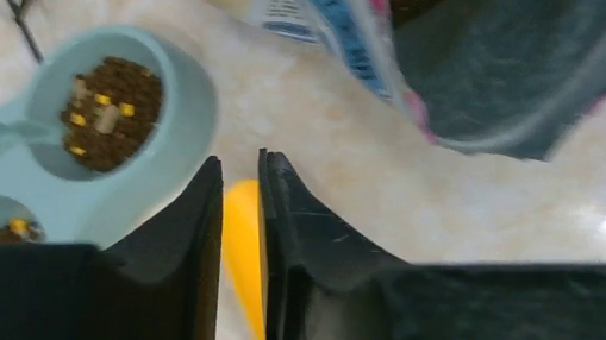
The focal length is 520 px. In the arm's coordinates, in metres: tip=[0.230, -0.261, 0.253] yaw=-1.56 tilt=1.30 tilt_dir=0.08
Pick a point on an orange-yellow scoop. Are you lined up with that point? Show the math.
Orange-yellow scoop: at (243, 202)
Spot straight below the gripper: (335, 259)
Offset right in the picture ≈ -0.052 m
Offset up in the picture ≈ 0.032 m
Picture right, in the arm's axes = (cos(yaw), sin(yaw)) = (cos(-1.56), sin(-1.56)) = (0.011, -1.000)
Picture up, in the arm's axes = (-sin(yaw), cos(yaw)) = (1.000, 0.011)
Move = offset right × picture right + offset up × picture up = -0.052 × (0.011, -1.000) + 0.032 × (1.000, 0.011) = (0.031, 0.052) m
Goal = tip + move = (0.230, -0.261) + (0.031, 0.052) = (0.261, -0.209) m
Distance to move = √(0.031² + 0.052²) = 0.061 m
Lined up (within 0.02 m)? 0.061 ≥ 0.02, so no
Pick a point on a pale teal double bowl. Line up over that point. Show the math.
Pale teal double bowl: at (22, 181)
Spot straight below the gripper: (335, 259)
Offset right in the picture ≈ -0.222 m
Offset up in the picture ≈ 0.056 m
Picture right, in the arm's axes = (cos(yaw), sin(yaw)) = (cos(-1.56), sin(-1.56)) = (0.011, -1.000)
Picture up, in the arm's axes = (-sin(yaw), cos(yaw)) = (1.000, 0.011)
Move = offset right × picture right + offset up × picture up = -0.222 × (0.011, -1.000) + 0.056 × (1.000, 0.011) = (0.054, 0.223) m
Goal = tip + move = (0.230, -0.261) + (0.054, 0.223) = (0.284, -0.038) m
Distance to move = √(0.054² + 0.223²) = 0.229 m
Lined up before moving (within 0.02 m)? 0.229 ≥ 0.02, so no
